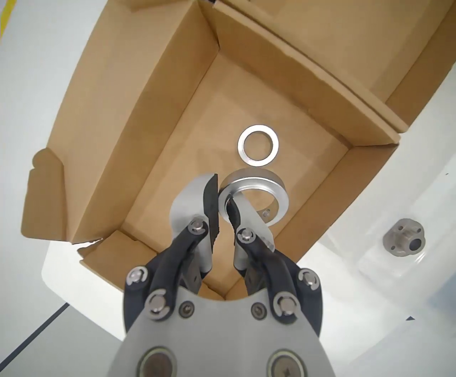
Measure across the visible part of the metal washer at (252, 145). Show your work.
Physical span ≈ 4.9 cm
Edges: (237, 145), (278, 145)
Apparent span = 278 − 237 = 41 px
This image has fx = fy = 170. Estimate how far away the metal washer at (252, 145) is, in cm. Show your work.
Distance from the camera = focal length × physical span / apparent span = 170 × 4.9 / 41 = 20.3 cm
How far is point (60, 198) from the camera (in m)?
0.255
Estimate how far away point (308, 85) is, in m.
0.158
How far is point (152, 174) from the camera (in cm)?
24.4
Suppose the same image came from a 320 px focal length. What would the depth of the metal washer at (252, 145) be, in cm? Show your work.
Distance from the camera = focal length × physical span / apparent span = 320 × 4.9 / 41 = 38.2 cm
